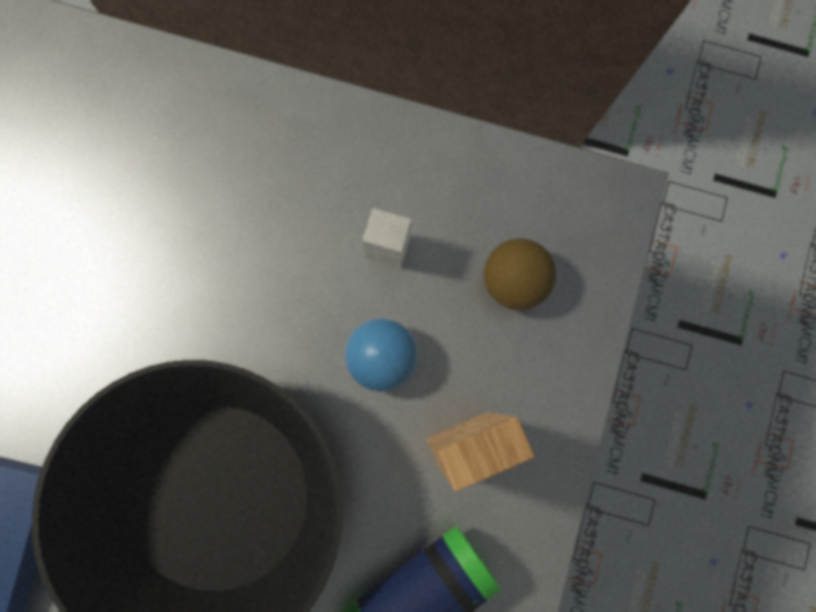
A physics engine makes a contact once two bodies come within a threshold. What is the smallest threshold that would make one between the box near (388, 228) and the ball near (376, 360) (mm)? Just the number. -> 54
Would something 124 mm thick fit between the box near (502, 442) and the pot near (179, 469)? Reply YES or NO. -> NO
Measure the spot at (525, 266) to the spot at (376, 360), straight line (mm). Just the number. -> 155
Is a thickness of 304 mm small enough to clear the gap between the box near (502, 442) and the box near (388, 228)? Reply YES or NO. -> NO
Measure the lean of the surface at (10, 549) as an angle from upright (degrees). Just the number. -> 90
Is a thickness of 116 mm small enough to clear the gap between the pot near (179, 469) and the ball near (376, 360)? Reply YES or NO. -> NO
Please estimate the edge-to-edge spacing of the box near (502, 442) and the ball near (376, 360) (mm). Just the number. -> 55
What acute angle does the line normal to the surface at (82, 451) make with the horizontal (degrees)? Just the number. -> 16
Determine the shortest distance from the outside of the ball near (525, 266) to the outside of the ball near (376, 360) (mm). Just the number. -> 82
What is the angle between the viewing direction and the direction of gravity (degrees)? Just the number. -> 7
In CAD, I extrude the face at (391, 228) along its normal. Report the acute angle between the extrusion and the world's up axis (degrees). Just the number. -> 0
